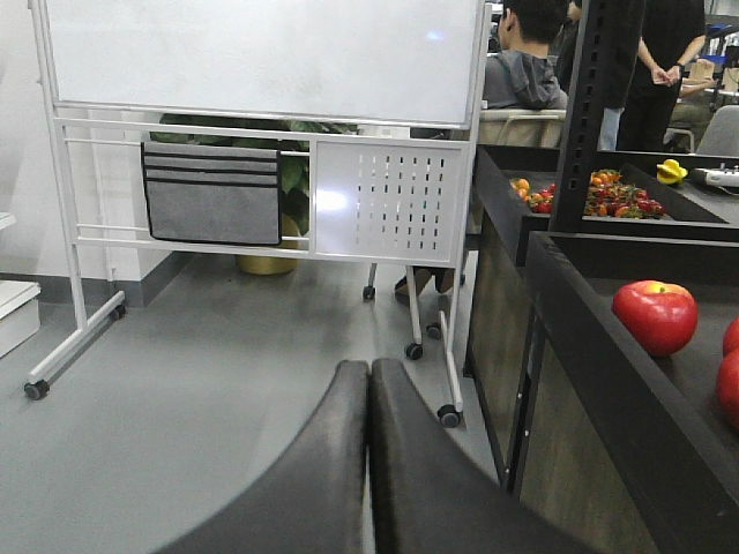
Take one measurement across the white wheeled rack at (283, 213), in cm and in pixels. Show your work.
Real size ≈ 122.4 cm
Edges: (60, 210), (466, 216)
Size in pixels = sqrt((466 - 60)^2 + (216 - 210)^2) = 406 px
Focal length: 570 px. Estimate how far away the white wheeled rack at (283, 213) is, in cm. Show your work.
Distance from the camera = focal length * real size / size in pixels = 570 * 122.4 / 406 = 171.8 cm
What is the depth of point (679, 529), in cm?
47.0
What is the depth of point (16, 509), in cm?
131.2
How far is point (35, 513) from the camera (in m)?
1.308
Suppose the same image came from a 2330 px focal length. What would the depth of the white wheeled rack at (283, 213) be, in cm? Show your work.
Distance from the camera = focal length * real size / size in pixels = 2330 * 122.4 / 406 = 702.4 cm
